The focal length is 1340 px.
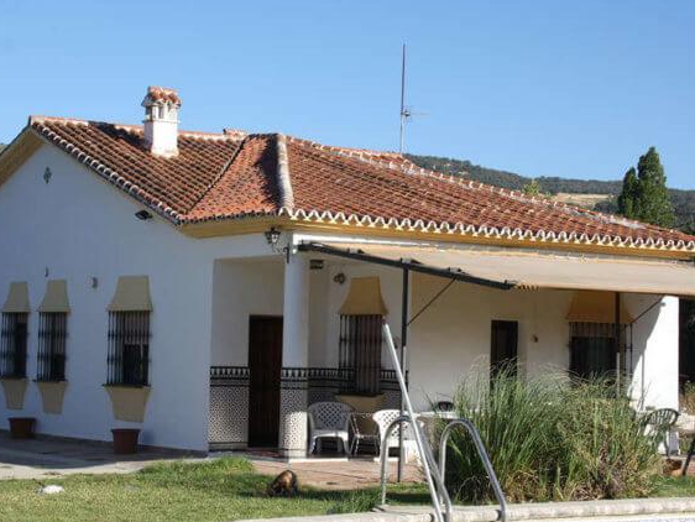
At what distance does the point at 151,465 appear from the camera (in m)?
18.0

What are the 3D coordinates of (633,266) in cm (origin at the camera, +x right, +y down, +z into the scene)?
(479, 9, 2244)

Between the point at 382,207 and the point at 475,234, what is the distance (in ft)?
4.96

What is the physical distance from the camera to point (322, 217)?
19.2 m

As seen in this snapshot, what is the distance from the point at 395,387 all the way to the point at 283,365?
2027 mm

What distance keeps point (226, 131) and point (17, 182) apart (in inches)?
172

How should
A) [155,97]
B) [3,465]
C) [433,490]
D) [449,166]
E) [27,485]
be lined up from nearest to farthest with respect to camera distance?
[433,490] < [27,485] < [3,465] < [155,97] < [449,166]

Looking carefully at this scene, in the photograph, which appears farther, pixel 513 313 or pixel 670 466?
pixel 513 313

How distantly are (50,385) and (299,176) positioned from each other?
6.64 m

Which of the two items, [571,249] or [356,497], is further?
[571,249]

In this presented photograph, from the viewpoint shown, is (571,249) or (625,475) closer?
(625,475)

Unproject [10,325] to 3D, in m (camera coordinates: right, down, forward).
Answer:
(-6.67, 1.29, 26.39)

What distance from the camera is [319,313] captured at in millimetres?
22088

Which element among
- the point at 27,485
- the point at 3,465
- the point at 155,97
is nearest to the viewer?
the point at 27,485

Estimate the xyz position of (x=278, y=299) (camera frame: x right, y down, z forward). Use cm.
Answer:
(-111, 63, 2164)

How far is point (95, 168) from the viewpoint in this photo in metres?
23.3

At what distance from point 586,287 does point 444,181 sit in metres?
7.66

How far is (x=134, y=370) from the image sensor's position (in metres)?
22.8

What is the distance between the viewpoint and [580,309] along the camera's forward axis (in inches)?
900

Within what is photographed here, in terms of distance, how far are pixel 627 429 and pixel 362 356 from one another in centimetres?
829

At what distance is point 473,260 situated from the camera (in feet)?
63.0

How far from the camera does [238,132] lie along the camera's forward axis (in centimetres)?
2740

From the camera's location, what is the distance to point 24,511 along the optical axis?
13.0 metres
